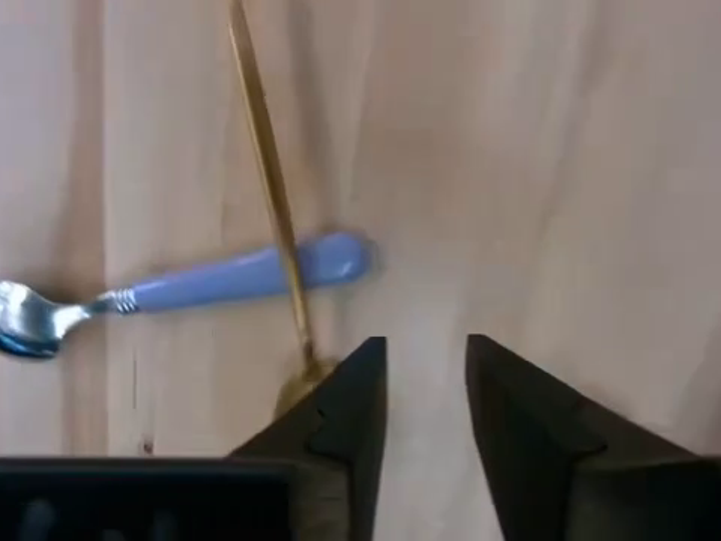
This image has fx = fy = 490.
Prompt: If the gold spoon at 256,105 tows the purple-handled spoon at 21,323 behind it, which way is the pair heading in the image, left or right?
Response: right

Prompt: Would moving the gold spoon at 256,105 rightward in the camera view bring it horizontally closer to the purple-handled spoon at 21,323?
Response: no

